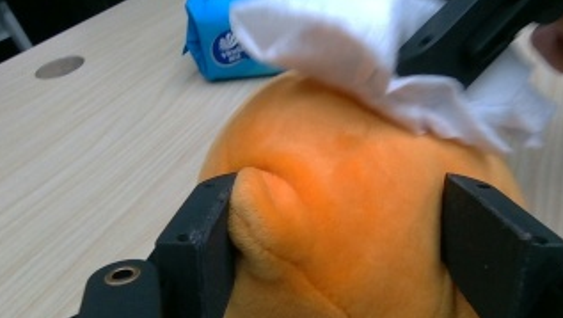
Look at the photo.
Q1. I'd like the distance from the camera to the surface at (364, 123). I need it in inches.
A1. roughly 4in

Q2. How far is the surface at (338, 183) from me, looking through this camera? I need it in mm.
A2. roughly 98mm

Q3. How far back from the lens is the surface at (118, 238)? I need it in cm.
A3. roughly 23cm

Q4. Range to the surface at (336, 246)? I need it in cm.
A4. roughly 8cm

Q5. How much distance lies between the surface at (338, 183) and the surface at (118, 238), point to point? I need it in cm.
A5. roughly 18cm

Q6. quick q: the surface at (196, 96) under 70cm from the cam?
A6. yes

